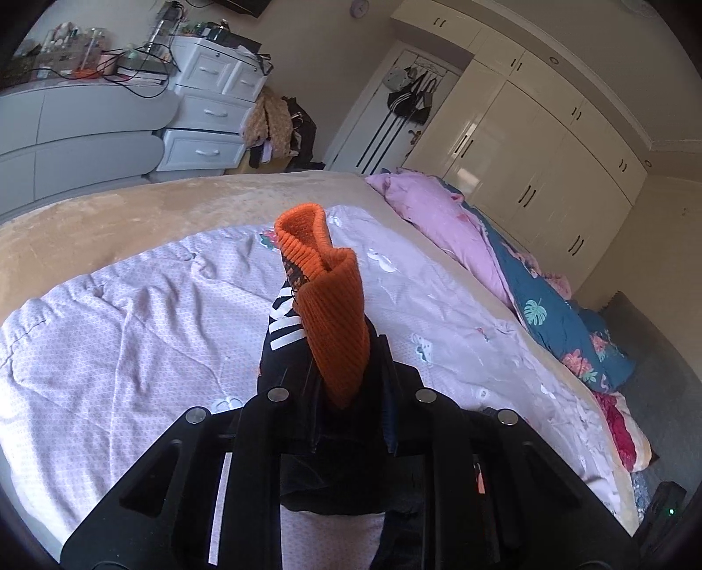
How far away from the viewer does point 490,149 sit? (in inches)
Maybe 83.6 inches.

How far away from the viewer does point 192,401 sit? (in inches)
Maybe 7.0 inches.

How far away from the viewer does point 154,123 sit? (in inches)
Maybe 27.4 inches.

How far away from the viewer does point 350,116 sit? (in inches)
Maybe 116.2 inches.

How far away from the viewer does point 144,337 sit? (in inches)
Maybe 7.4 inches.

